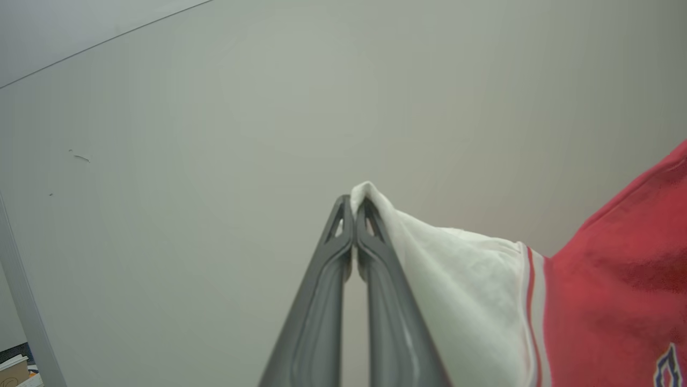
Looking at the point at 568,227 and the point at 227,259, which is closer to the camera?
the point at 568,227

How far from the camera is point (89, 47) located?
512 mm

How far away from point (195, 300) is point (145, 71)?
426 mm

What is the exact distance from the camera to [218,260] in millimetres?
405

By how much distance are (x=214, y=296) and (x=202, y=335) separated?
2.20 inches

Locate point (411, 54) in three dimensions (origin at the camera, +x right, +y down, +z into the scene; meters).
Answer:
(0.103, -0.201, 0.401)

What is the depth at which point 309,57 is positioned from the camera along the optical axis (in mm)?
427

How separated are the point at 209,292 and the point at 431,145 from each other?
1.319 feet

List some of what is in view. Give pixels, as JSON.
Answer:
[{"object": "white sleeve", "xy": [461, 279]}, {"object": "grey post", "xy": [27, 301]}]

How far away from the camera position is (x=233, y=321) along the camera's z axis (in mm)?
357

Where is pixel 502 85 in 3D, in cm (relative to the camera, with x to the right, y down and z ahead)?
(22.5, -14.1, 36.8)

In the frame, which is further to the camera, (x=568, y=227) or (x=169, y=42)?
(x=169, y=42)

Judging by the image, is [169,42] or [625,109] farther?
[169,42]

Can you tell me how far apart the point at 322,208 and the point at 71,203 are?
0.519 meters

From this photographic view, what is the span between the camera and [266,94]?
0.416 metres

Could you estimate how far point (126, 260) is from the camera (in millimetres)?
450

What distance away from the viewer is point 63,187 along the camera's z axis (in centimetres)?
49.1

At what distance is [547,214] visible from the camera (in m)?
0.345
